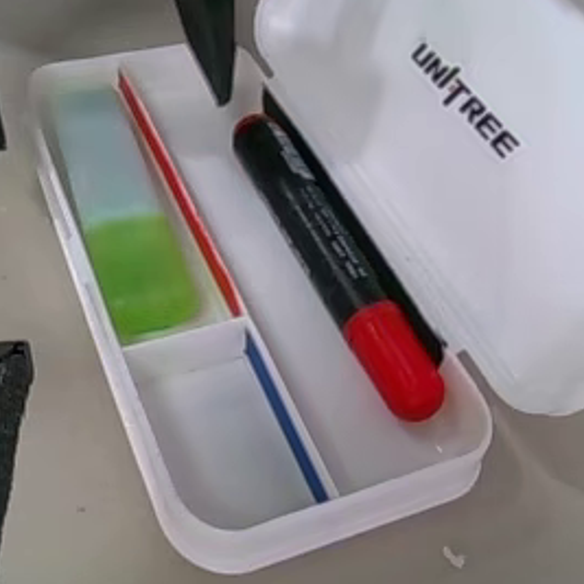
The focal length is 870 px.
Which side of the pale green marker at x=130, y=239, right or left from the camera's view, is nearer to the red marker at x=388, y=348 for a hand to reach in?

Right.

Which way should a virtual pan shift the view, right or left, so that the red marker at x=388, y=348 drifts toward the centre?

Right.

Which side of centre would the pale green marker at x=130, y=239 appear on in a copy of this photo wrongly mirrored left-to-right twice, left or right?

Left.

